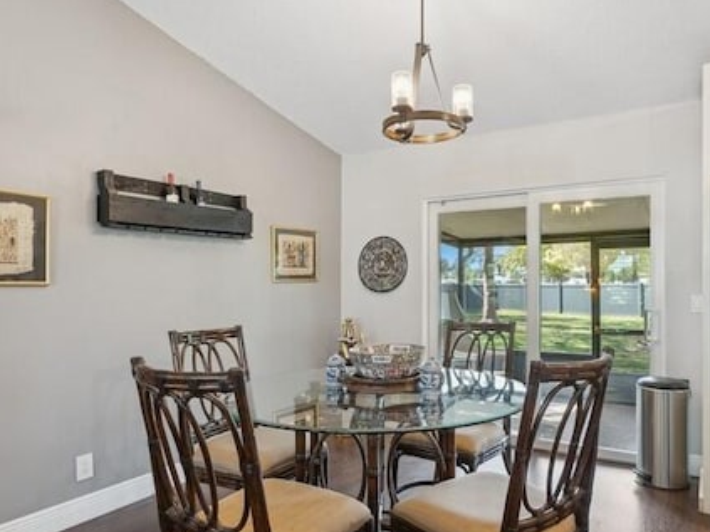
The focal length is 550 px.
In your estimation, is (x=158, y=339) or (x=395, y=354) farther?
(x=158, y=339)

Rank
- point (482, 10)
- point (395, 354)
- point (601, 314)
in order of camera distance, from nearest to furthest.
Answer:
point (395, 354), point (482, 10), point (601, 314)

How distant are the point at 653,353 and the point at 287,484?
2.77m

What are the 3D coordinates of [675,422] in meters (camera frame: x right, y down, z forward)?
(1.99, 0.97, 3.24)

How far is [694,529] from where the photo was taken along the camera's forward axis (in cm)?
268

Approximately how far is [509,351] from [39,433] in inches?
99.6

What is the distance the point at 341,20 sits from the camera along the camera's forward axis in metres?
3.33

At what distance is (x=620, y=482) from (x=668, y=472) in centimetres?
30

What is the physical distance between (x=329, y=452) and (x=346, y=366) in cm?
174

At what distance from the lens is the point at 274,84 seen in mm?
4108

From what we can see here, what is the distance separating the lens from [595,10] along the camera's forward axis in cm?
289

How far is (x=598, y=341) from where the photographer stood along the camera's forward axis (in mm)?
3926

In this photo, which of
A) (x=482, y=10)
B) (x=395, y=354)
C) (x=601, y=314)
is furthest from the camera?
(x=601, y=314)

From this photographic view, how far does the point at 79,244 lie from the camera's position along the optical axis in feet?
10.5

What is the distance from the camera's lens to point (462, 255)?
15.2 ft

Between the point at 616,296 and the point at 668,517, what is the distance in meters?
1.55

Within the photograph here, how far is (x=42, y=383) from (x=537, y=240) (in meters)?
3.34

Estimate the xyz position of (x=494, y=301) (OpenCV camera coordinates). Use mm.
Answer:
(1145, 291, 4449)

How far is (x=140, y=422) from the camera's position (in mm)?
3459

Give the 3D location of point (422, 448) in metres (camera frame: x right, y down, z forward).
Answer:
(0.34, 0.92, 2.71)

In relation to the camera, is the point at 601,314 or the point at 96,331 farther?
the point at 601,314

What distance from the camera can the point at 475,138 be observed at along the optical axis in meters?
4.44

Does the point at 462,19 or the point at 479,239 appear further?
the point at 479,239
